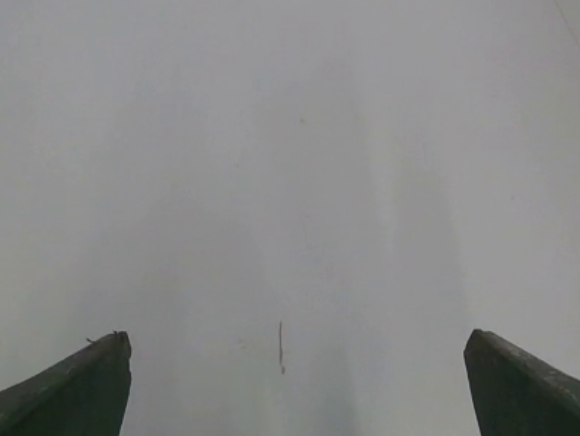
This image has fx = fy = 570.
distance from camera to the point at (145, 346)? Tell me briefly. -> The point at (145, 346) has a depth from the camera of 25.6 centimetres.
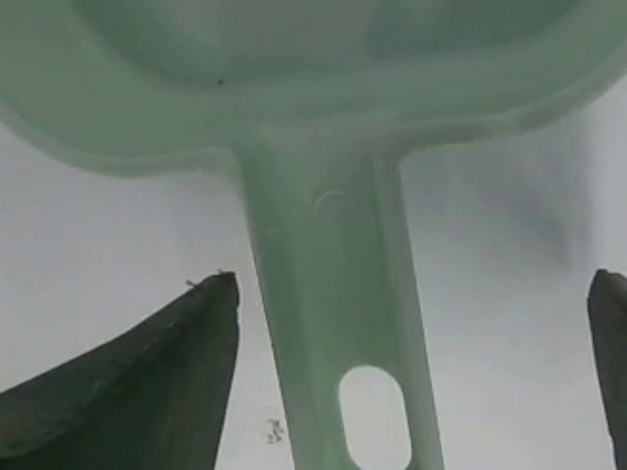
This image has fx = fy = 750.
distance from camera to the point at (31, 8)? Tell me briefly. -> The point at (31, 8) has a depth from the camera of 16.4 centimetres.
